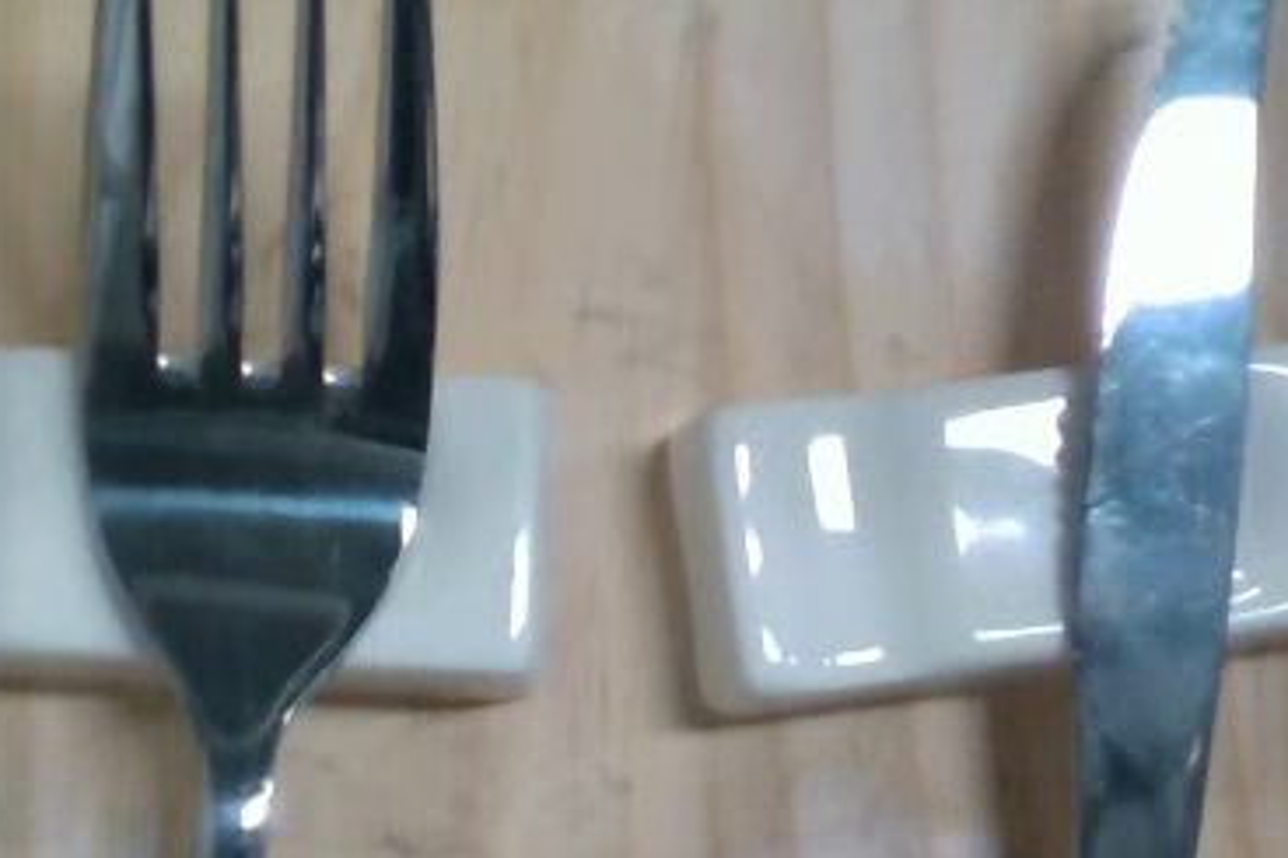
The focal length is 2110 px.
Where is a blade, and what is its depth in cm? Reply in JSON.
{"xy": [1156, 541], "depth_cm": 22.8}
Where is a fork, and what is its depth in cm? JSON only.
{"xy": [253, 488], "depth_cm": 20.8}
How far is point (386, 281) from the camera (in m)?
0.21
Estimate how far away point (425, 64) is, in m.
0.21
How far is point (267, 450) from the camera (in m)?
0.21
